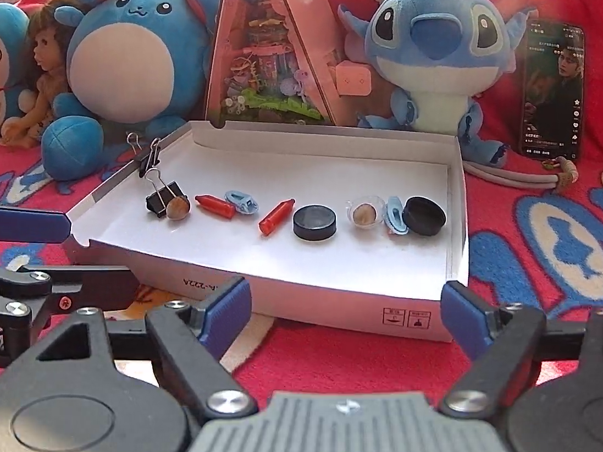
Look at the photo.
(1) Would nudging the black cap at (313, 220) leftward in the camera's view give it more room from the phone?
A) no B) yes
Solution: B)
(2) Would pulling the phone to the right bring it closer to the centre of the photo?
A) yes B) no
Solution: B)
